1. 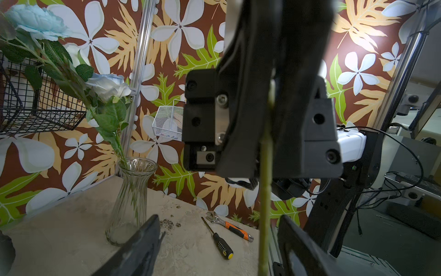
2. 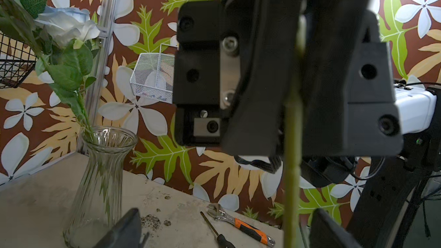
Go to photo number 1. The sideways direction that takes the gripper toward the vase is left.
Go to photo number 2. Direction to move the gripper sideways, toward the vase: left.
